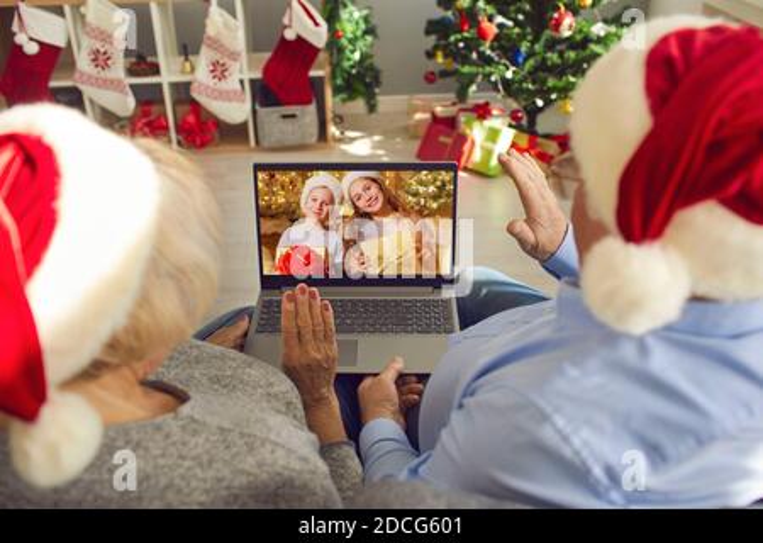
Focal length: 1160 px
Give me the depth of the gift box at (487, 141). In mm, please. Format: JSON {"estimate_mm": 3374}
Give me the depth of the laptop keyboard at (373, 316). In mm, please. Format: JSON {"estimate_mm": 1930}
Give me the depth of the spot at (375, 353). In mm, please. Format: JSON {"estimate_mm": 1871}
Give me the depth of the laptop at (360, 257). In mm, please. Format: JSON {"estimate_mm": 1945}
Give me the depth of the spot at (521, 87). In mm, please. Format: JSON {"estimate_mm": 3247}
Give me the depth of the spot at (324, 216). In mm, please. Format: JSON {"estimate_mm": 1933}
